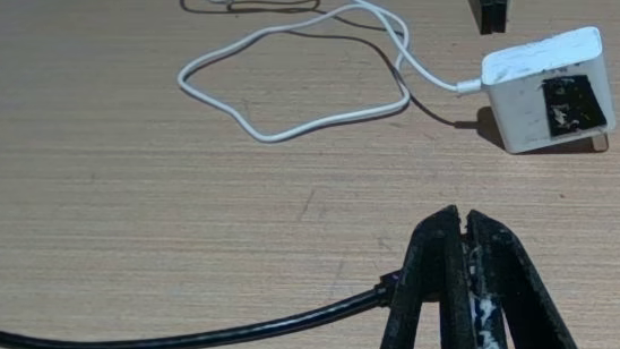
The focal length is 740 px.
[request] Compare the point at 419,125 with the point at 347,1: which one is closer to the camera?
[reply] the point at 419,125
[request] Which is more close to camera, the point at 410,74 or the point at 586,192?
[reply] the point at 586,192
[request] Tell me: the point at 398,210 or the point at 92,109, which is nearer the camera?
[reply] the point at 398,210
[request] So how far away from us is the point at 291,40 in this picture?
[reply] 496 mm
